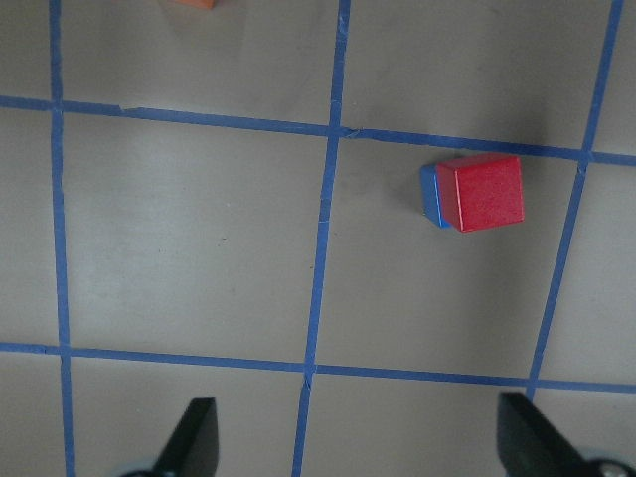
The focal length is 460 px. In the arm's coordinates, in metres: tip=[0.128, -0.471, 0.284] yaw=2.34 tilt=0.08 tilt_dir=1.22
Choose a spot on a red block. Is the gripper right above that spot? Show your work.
Red block: pixel (480, 186)
Going straight down, the gripper lands at: (323, 245)
Error right in the image ≈ 0.114 m
Error up in the image ≈ 0.061 m
Image right, in the arm's axes = (cos(yaw), sin(yaw)) = (cos(2.34), sin(2.34)) = (-0.696, 0.718)
Image up, in the arm's axes = (-sin(yaw), cos(yaw)) = (-0.718, -0.696)
Move = error right × image right + error up × image up = 0.114 × (-0.696, 0.718) + 0.061 × (-0.718, -0.696) = (-0.123, 0.039) m
Goal = tip + move = (0.128, -0.471) + (-0.123, 0.039) = (0.005, -0.432) m
Distance to move = √((-0.123)² + 0.039²) = 0.129 m
Lined up (within 0.02 m)? 0.129 ≥ 0.02, so no
